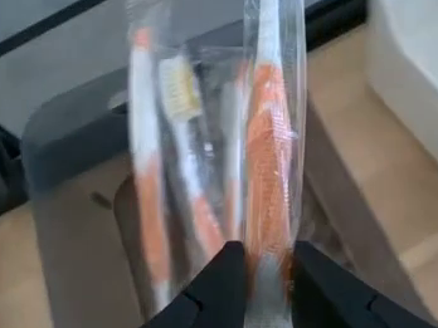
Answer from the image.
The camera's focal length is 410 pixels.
Find the depth of point (200, 10).
Answer: Point (200, 10) sits 1.486 m from the camera.
So how far away from us is the bin near (78, 230) in this picture?
Answer: The bin near (78, 230) appears at a camera distance of 0.258 m.
Say whether point (121, 137) is located less than 0.16 m from the camera that shot this.
Answer: no
